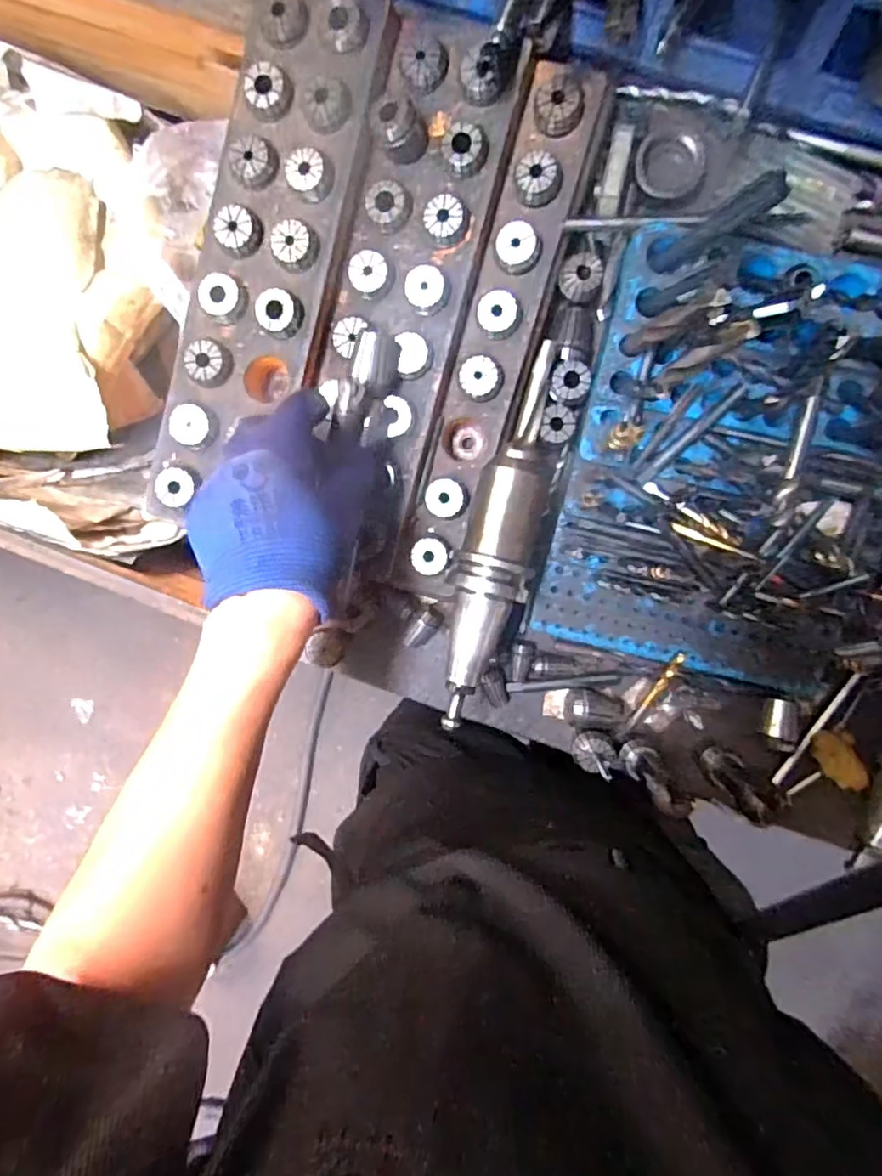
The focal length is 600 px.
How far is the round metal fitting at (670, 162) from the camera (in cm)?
43.9
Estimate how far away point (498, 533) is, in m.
0.420
